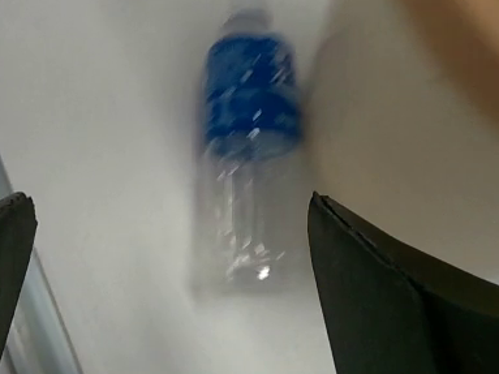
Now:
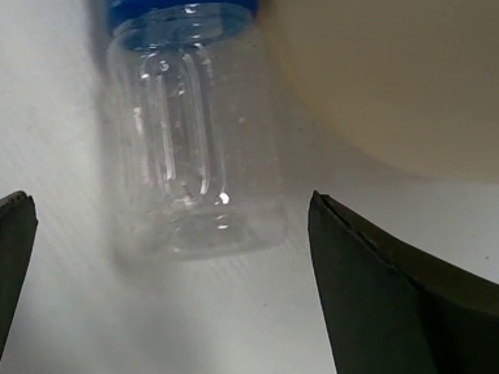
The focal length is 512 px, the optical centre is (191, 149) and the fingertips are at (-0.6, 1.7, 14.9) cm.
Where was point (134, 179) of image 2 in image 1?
[209, 236]
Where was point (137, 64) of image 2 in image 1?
[218, 164]
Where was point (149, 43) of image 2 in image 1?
[227, 153]
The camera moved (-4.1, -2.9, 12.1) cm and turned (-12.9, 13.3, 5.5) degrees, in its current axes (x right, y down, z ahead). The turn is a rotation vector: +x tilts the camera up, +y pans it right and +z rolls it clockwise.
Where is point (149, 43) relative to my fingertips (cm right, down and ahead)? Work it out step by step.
Same point in image 1: (227, 153)
Lens distortion: small
With the camera's turn undone = (227, 153) rotated by (12.9, -13.3, -5.5) degrees = (101, 37)
Parallax in x = 101 - 149 = -48 px
Pixels from centre = 101 - 191 = -90 px
Depth = (focal length * move right - pixels from centre * move ahead) / parallax = (512 * (-4.1) - (-90) * 12.1) / (-48) = (-2099.2 - (-1089)) / (-48) = -1010.2 / (-48) = 21.0 cm
Right of the camera = (x - centre x) * depth / focal length = (149 - 191) * 21.0 / 512 = -1.7 cm
Down from the camera = (y - centre y) * depth / focal length = (43 - 149) * 21.0 / 512 = -4.3 cm
Offset = (right, down, depth) - fingertips = (-1.7, -4.3, 21.0) - (-0.6, 1.7, 14.9) = (-1.1, -6.0, 6.1) cm
Is that point where the fingertips would close? no
